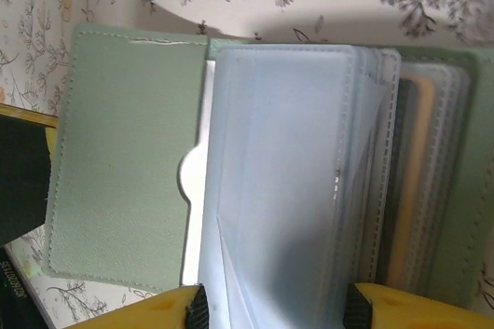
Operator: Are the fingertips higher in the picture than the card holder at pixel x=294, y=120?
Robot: no
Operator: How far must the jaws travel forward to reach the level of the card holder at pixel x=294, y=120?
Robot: approx. 22 millimeters
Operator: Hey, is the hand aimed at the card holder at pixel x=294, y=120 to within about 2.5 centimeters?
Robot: no
